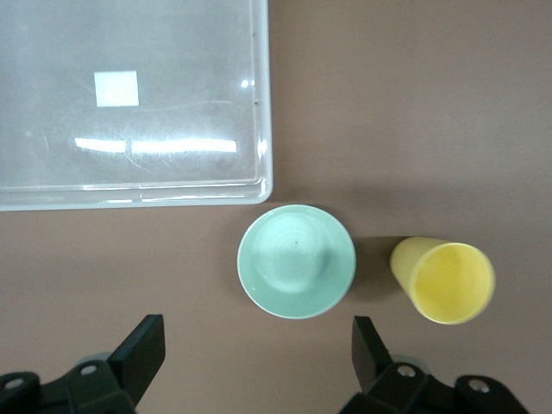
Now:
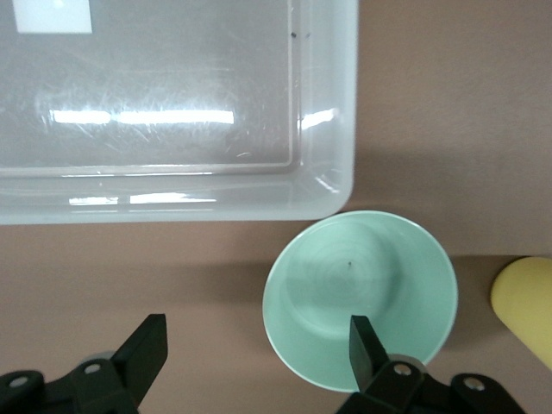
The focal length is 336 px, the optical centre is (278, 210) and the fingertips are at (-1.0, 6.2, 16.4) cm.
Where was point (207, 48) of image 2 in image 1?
[205, 112]
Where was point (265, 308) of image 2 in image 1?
[240, 269]
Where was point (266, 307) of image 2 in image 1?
[241, 269]
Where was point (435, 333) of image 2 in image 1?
[343, 286]
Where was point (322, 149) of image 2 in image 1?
[263, 167]
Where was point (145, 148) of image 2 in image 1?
[168, 171]
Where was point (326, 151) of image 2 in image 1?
[264, 167]
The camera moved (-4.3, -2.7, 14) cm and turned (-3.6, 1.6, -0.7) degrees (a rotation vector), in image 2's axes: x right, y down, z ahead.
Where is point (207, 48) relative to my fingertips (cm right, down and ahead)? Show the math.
In image 1: (205, 112)
Lens distortion: small
Corrected for the turn = (205, 112) rotated by (3.6, -1.6, 0.7) degrees = (195, 87)
Parallax in y = 87 − 48 = 39 px
Pixels from centre = 87 − 210 = -123 px
Depth = (focal length × move down − pixels from centre × move ahead) ÷ parallax = (336 × (-2.7) − (-123) × 14) ÷ 39 = (-907.2 − (-1722)) ÷ 39 = 814.8 ÷ 39 = 20.9 cm
Right of the camera = (x − centre x) × depth ÷ focal length = (207 − 278) × 20.9 ÷ 336 = -4.4 cm
Down from the camera = (y − centre y) × depth ÷ focal length = (48 − 210) × 20.9 ÷ 336 = -10.1 cm
Offset = (right, down, depth) − fingertips = (-4.4, -10.1, 20.9) − (-1.0, 6.2, 16.4) = (-3.4, -16.3, 4.5) cm
Would the fingertips close on that exact spot? no
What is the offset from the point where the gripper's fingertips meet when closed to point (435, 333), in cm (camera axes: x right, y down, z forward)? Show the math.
In image 1: (343, 286)
Lens distortion: small
Corrected for the turn = (343, 286) rotated by (3.6, -1.6, 0.7) degrees = (332, 264)
Parallax in x = 332 − 435 = -103 px
Pixels from centre = 332 − 278 = 54 px
Depth = (focal length × move right − pixels from centre × move ahead) ÷ parallax = (336 × (-4.3) − 54 × 14) ÷ (-103) = (-1444.8 − 756) ÷ (-103) = -2200.8 ÷ (-103) = 21.4 cm
Right of the camera = (x − centre x) × depth ÷ focal length = (435 − 278) × 21.4 ÷ 336 = 10.0 cm
Down from the camera = (y − centre y) × depth ÷ focal length = (333 − 210) × 21.4 ÷ 336 = 7.8 cm
Offset = (right, down, depth) − fingertips = (10.0, 7.8, 21.4) − (-1.0, 6.2, 16.4) = (11.0, 1.6, 5.0) cm
Would the fingertips close on that exact spot? no
